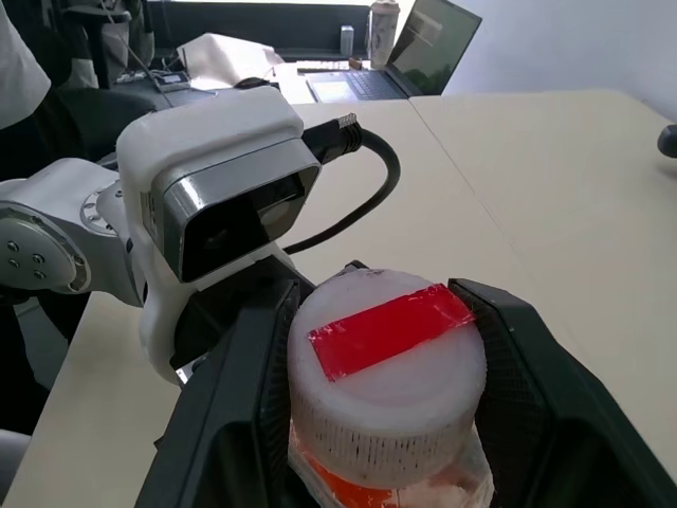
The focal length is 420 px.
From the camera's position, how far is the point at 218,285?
0.496 ft

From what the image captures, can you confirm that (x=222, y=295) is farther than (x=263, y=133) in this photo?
Yes

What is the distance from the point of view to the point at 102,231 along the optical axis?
197 millimetres

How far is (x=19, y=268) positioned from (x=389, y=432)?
0.239 m

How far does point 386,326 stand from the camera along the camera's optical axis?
78 mm

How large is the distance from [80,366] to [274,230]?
24.1 centimetres

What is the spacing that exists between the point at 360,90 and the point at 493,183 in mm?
693

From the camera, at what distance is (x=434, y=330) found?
0.253 ft

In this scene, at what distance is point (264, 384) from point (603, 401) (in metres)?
0.051

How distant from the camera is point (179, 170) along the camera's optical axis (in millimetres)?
99

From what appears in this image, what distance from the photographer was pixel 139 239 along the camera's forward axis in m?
0.121

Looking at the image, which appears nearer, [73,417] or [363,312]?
[363,312]

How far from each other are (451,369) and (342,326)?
0.021 metres

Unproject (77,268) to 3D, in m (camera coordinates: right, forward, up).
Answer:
(-0.135, 0.218, -0.007)

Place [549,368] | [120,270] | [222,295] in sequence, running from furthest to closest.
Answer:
[120,270]
[222,295]
[549,368]

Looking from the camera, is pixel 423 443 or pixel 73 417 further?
pixel 73 417

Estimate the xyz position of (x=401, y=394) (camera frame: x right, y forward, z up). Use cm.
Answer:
(1.2, 7.1, -2.4)

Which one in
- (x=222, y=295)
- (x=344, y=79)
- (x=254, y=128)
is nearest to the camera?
(x=254, y=128)

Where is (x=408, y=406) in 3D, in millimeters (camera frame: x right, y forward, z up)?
(13, 70, -26)

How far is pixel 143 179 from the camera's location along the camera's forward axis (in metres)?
0.098

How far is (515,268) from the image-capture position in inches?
15.11

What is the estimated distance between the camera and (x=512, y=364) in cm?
6.9

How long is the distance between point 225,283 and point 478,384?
0.102m
